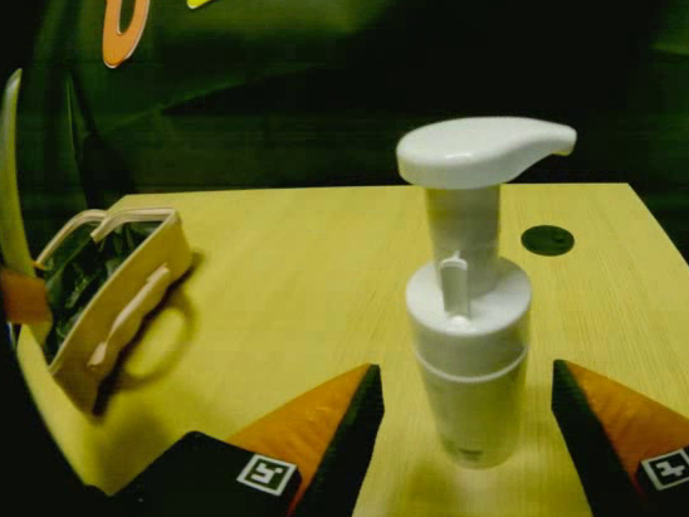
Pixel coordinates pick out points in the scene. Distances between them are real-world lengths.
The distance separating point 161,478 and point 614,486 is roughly 111 mm.
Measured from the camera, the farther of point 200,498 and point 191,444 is point 191,444.
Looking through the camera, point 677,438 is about 75 mm away.
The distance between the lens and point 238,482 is 83 mm.
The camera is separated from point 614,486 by 70 mm.
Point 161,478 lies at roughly 81 mm from the camera.
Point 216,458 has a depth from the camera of 92 mm.
